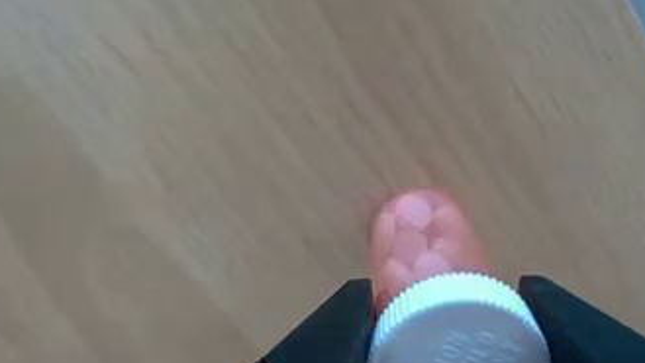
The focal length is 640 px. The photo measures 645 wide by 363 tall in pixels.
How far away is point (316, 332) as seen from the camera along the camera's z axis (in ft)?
0.270

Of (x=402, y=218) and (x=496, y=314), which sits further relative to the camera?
(x=402, y=218)

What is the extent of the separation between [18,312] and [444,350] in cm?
10.2

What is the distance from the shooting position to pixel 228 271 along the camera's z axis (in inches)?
5.73

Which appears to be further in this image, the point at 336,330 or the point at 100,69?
the point at 100,69

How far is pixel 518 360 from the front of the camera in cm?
8.4

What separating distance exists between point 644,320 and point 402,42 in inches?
3.78

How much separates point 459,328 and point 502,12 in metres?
0.079

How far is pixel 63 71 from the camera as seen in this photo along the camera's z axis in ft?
0.435

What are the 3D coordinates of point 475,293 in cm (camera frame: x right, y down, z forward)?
(2.1, 1.5, 8.4)

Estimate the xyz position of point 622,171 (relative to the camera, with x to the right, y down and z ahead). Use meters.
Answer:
(0.072, -0.002, 0.146)

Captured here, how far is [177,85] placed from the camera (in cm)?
13.5

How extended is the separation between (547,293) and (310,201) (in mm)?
62

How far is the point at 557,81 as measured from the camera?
0.458 feet

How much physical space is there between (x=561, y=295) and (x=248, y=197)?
72 millimetres

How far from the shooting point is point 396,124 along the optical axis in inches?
5.50

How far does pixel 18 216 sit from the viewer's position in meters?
0.140

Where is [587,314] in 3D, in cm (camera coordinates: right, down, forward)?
(3.7, 1.9, 8.5)

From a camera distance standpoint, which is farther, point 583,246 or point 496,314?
point 583,246

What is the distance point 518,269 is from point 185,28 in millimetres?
93

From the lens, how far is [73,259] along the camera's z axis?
14.3 cm
